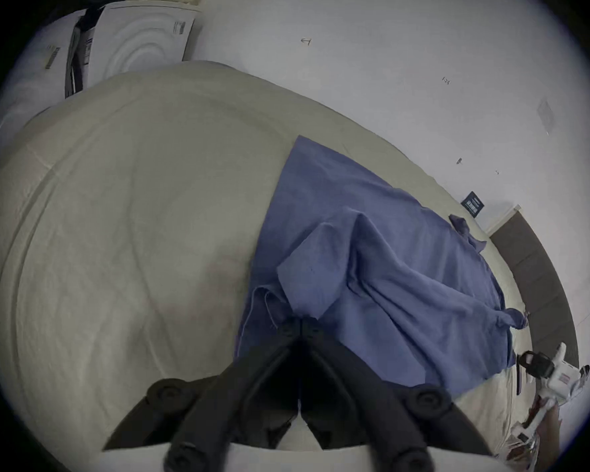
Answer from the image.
Input: point (269, 217) further than 80 millimetres from cam
Output: Yep
Input: Give me the depth of point (362, 240).
Output: 170 millimetres
Input: Find the distance between point (338, 263) and the camera.
Output: 150 millimetres
Input: Give me the direct distance from point (338, 263) to point (269, 217).
Output: 72 millimetres
Input: Is point (206, 268) located more distant from the camera compared to point (204, 213)?
Output: Nope
